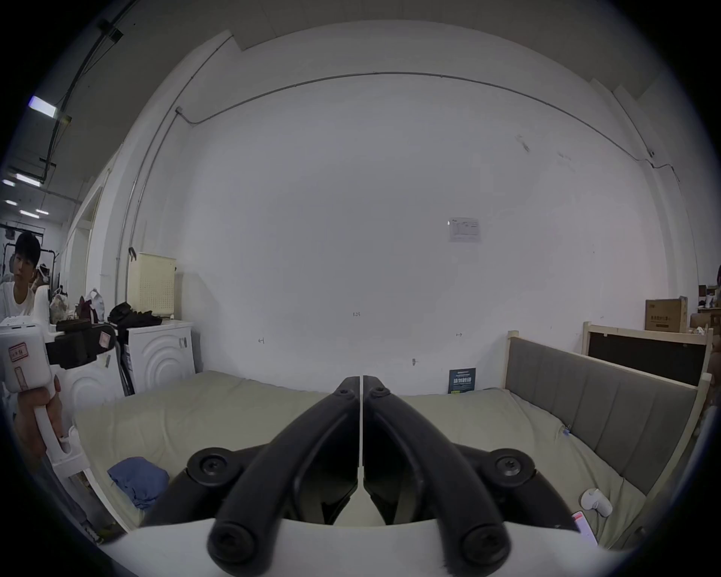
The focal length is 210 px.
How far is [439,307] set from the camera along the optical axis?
1182 millimetres

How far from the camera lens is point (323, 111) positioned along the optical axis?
4.523ft

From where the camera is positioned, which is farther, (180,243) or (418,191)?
(180,243)

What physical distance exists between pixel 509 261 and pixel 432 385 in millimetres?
914

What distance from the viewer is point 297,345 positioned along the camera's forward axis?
1.267 meters

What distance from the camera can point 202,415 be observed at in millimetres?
664

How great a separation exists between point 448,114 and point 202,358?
2807 mm

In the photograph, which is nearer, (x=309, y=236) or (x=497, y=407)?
(x=497, y=407)

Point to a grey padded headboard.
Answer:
(600, 395)

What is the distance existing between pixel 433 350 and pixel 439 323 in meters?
0.164

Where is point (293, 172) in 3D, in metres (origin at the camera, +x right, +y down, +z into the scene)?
(-0.492, -0.844, 1.357)

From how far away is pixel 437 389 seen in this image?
45.09 inches

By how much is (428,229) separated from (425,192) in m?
0.254

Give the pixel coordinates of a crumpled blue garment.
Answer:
(135,486)

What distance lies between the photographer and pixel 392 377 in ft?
3.885

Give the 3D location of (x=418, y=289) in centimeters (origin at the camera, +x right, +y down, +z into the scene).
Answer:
(33.7, 0.1, 120.3)

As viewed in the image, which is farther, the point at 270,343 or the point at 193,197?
the point at 193,197

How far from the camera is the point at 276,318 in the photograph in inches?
51.03

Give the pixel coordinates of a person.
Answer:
(20, 282)

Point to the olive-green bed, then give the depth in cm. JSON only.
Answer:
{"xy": [242, 414], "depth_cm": 76.6}

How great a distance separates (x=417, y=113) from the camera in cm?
127.3
